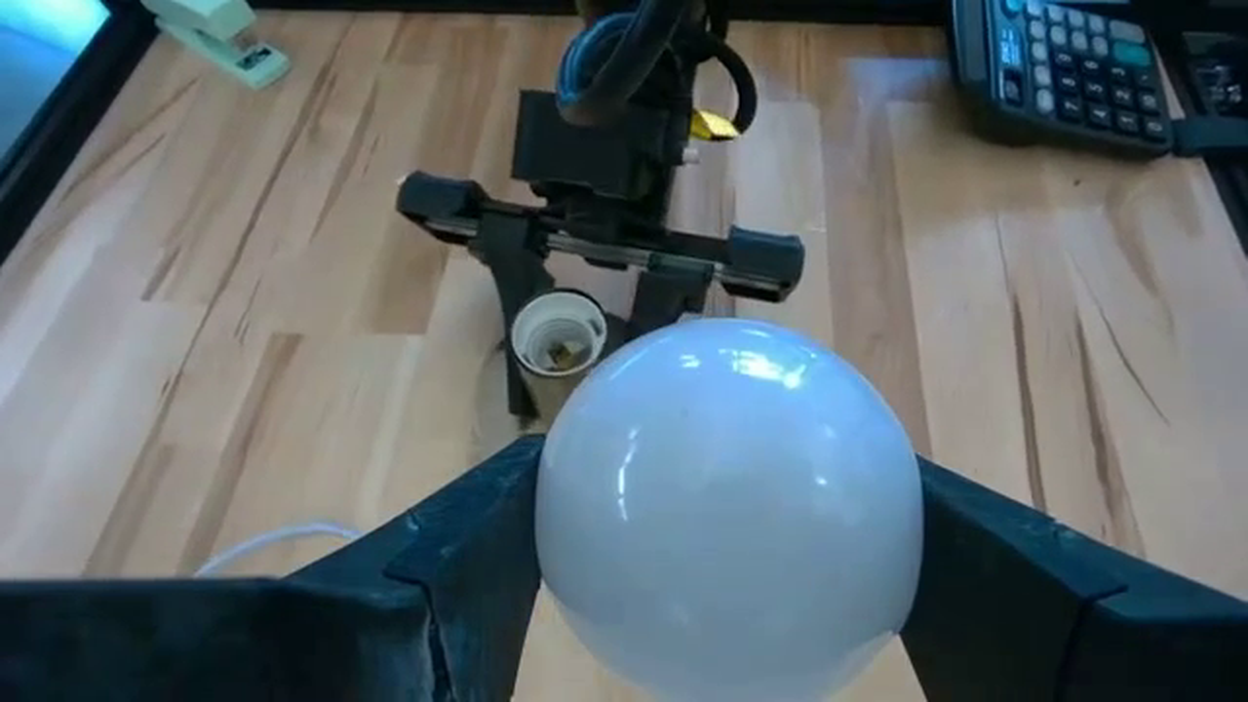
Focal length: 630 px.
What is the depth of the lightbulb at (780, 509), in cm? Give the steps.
Real size ≈ 5.2 cm
Endpoints: (537, 509), (923, 509)
Size in pixels = 923 - 537 = 386 px
Depth = focal length · real size / size in pixels = 630 · 5.2 / 386 = 8.5 cm
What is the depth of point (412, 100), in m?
0.43
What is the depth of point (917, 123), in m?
0.41
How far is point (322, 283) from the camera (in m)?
0.36
